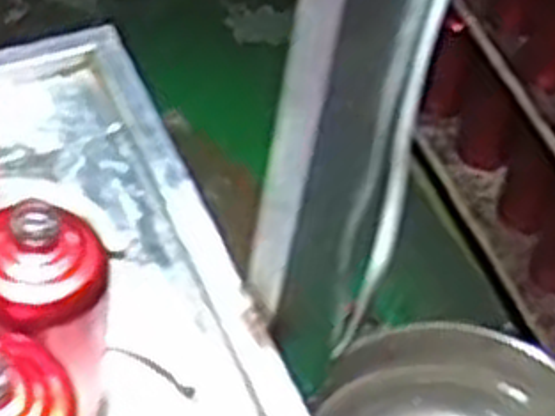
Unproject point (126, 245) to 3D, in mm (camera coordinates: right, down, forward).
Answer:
(-103, 25, 896)

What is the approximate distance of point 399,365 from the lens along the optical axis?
157.6cm

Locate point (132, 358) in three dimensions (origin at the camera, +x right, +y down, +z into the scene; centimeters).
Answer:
(-9.2, 9.6, 82.3)

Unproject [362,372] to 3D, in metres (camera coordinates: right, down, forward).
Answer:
(0.101, 0.199, 1.593)

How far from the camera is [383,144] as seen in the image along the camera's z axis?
0.74 metres

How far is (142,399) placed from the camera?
0.80 meters

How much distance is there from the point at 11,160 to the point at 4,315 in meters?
0.31

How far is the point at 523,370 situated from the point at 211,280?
69.9cm

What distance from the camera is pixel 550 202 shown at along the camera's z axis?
1676 mm

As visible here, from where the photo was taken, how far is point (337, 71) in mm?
678

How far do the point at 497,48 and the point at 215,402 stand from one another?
0.98m

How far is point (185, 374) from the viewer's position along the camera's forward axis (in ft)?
2.71

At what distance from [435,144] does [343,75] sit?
3.927 feet

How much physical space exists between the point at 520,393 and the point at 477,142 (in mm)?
426

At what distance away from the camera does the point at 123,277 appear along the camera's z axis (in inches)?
35.26

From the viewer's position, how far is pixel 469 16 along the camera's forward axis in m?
1.72

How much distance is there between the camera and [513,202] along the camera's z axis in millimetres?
1747

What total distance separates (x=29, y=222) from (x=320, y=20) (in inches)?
6.97
